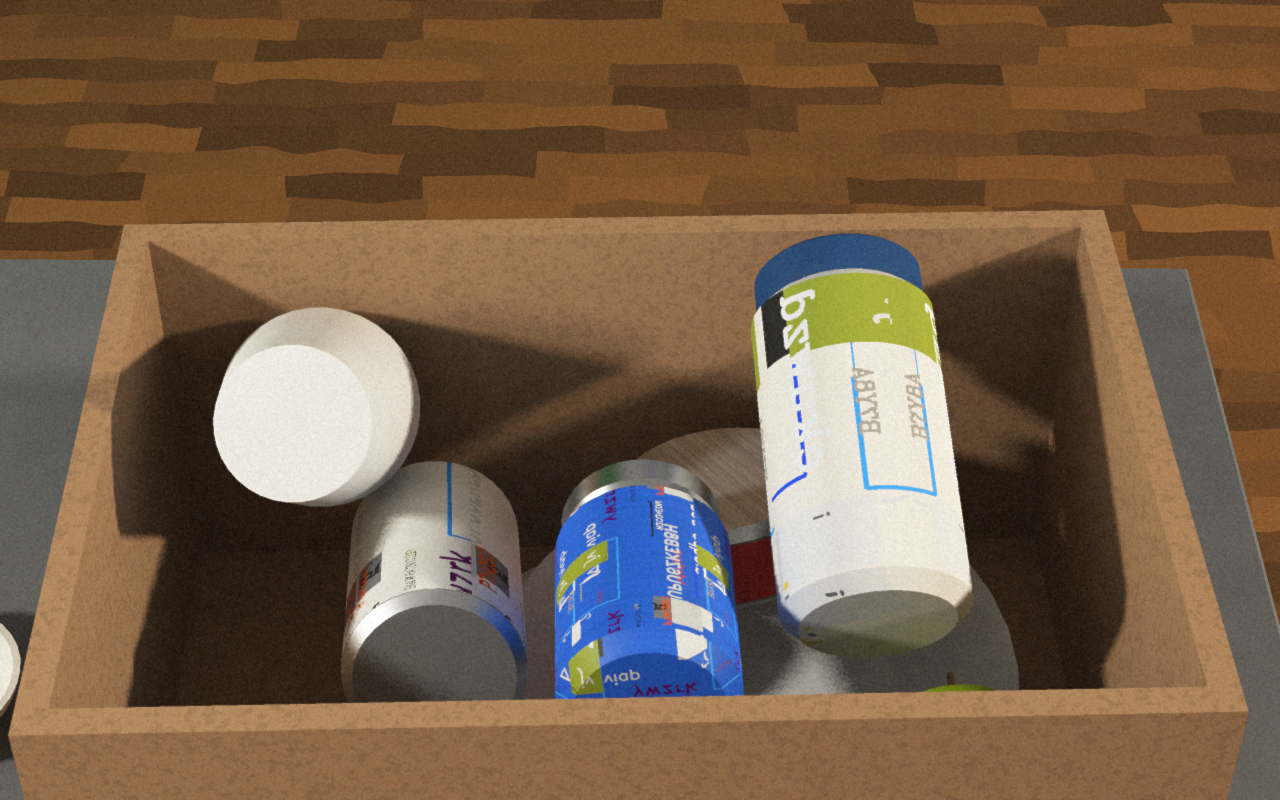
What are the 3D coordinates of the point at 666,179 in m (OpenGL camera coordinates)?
(0.031, 0.256, -2.794)

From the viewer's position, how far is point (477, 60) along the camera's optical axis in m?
2.985

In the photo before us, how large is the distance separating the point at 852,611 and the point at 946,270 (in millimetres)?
180

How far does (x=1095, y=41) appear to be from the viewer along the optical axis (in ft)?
9.903

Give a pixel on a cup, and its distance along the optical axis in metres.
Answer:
[317, 408], 0.833 metres

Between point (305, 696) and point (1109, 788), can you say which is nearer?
point (1109, 788)

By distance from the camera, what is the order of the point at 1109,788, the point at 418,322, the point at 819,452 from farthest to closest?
1. the point at 418,322
2. the point at 819,452
3. the point at 1109,788

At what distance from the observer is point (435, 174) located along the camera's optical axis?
280.1 centimetres

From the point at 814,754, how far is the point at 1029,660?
258 mm

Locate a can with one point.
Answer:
[434, 591]

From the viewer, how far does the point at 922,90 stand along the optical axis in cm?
293.5

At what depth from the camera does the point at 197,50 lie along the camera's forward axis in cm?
300.2

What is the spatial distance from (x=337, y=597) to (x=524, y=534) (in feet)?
0.275

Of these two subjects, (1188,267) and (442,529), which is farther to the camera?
(1188,267)

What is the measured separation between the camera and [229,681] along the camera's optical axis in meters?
0.976

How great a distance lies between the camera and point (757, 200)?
9.065 ft

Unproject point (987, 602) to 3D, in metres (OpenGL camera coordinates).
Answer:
(0.134, -0.078, -0.926)

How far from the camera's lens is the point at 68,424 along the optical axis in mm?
1103

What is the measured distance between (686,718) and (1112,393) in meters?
0.233
